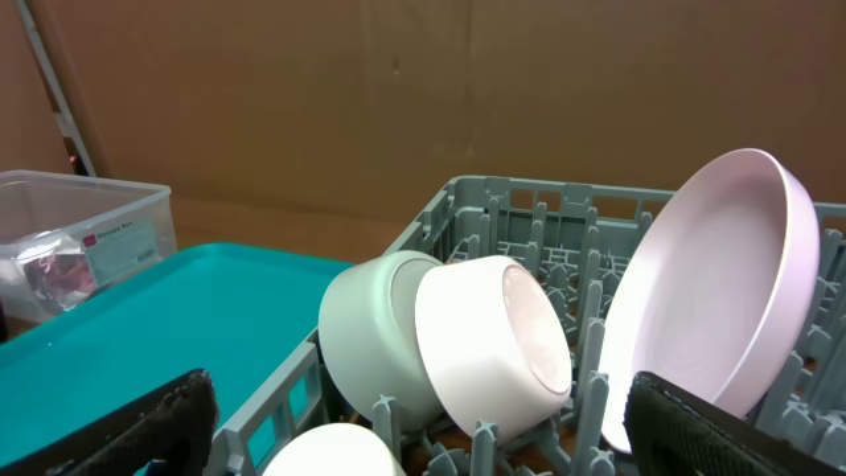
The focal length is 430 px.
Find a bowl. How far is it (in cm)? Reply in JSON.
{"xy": [492, 341], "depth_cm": 22.7}
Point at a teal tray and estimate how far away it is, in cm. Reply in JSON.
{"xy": [213, 312], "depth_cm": 45.2}
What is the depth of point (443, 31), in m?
0.545
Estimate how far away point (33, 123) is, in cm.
87.6
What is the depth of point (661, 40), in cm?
47.4
